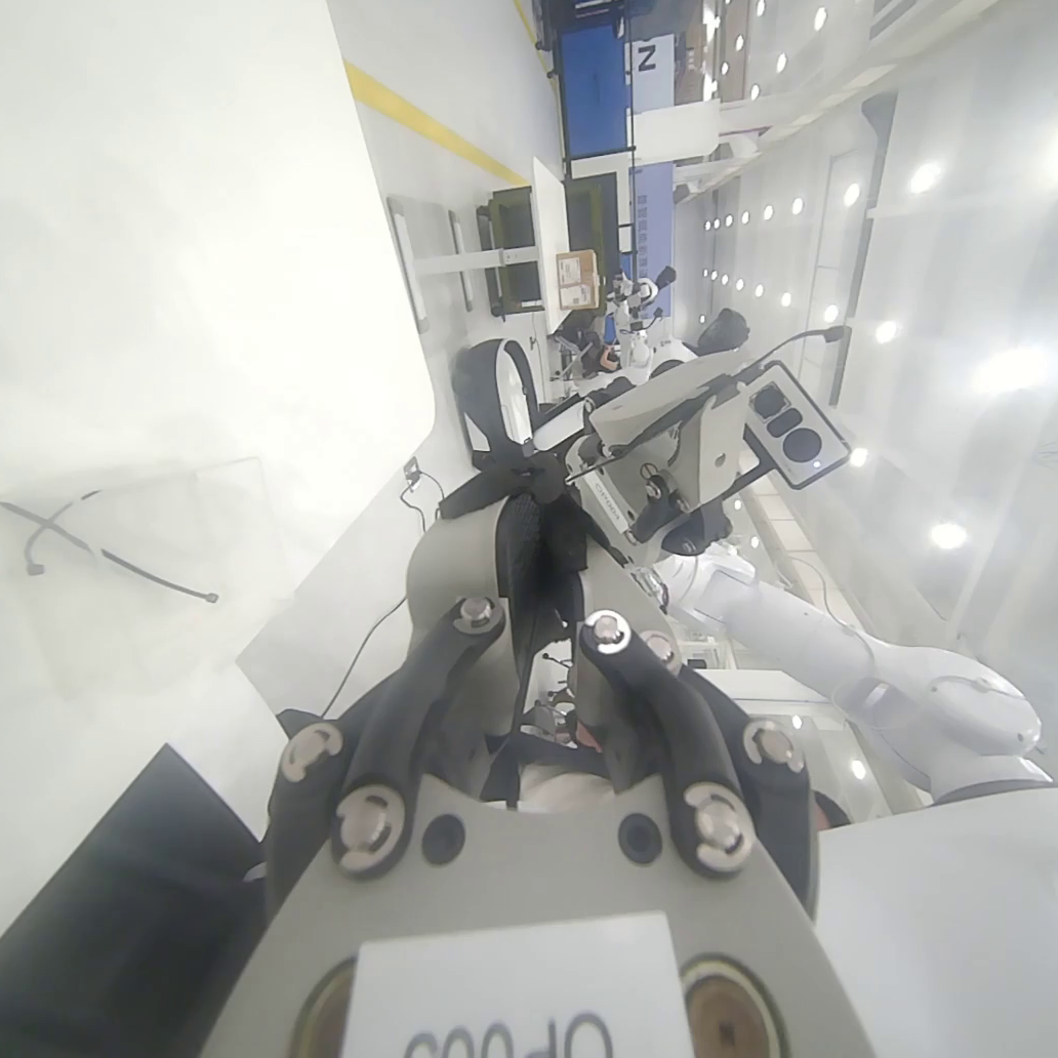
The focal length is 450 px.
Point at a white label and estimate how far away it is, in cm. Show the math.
Location: (591, 988)
Endpoints: (355, 985), (680, 985)
Apparent span = 680 - 355 = 325 px
Real span ≈ 3.4 cm
Distance = focal length · real span / apparent span = 450 · 3.4 / 325 = 4.7 cm
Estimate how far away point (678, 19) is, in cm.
425.5
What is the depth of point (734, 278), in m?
6.130
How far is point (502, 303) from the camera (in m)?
2.751
